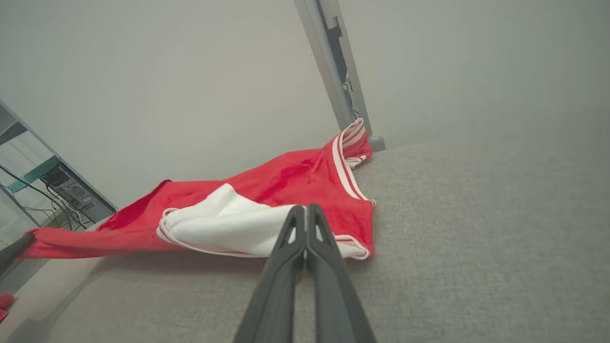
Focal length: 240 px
[INFO] extra camera distance the spot at pixel column 41, row 299 compared to the spot at pixel column 95, row 302: 6 cm.
[INFO] deeper of the spot at pixel column 426, row 236 and the spot at pixel column 334, row 176: The spot at pixel column 334, row 176.
[INFO] the spot at pixel column 117, row 307 depth value: 23 cm.
[INFO] the spot at pixel column 41, row 299–the spot at pixel column 521, row 110 distance: 89 cm.
[INFO] measured depth of the spot at pixel column 521, row 110: 48 cm.
[INFO] 3D distance between the spot at pixel column 264, row 85 and the spot at pixel column 117, row 307: 49 cm.
[INFO] the spot at pixel column 264, row 85 depth value: 57 cm.
